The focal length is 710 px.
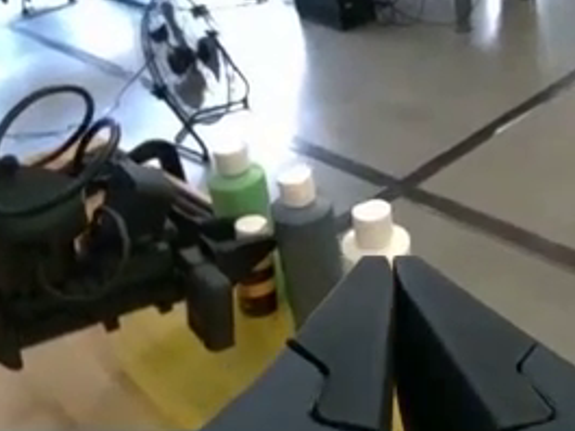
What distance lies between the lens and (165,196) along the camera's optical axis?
52.8cm

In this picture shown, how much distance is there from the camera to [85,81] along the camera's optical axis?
11.687 ft

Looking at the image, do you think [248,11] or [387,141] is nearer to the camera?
[387,141]

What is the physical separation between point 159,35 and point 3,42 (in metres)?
1.984

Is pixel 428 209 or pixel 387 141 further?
pixel 387 141

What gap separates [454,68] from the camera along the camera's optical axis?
3077mm

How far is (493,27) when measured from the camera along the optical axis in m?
3.385

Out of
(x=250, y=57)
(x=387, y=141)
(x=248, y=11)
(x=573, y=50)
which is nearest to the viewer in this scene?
(x=387, y=141)

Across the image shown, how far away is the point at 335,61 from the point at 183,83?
935mm

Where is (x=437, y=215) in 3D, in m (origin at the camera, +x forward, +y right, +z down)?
(2.181, 0.468, -0.002)

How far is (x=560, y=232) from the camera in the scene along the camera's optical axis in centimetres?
200.5

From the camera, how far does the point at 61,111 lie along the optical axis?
330.9 centimetres

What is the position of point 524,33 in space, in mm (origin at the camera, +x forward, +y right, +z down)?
(3271, 1136, -874)

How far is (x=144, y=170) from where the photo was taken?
1.718ft

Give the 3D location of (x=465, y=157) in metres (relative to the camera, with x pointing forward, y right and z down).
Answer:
(2.434, 0.625, -0.206)

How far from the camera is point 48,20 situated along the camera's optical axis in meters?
4.569

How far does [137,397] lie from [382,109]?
93.46 inches

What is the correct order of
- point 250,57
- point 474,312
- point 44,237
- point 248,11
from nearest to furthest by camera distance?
point 474,312
point 44,237
point 250,57
point 248,11

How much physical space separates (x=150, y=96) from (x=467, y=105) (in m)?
1.438

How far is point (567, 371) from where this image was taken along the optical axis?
0.068 m

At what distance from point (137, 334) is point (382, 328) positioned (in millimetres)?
619

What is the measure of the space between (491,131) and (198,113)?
1.130 m

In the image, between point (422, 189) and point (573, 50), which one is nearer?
point (422, 189)
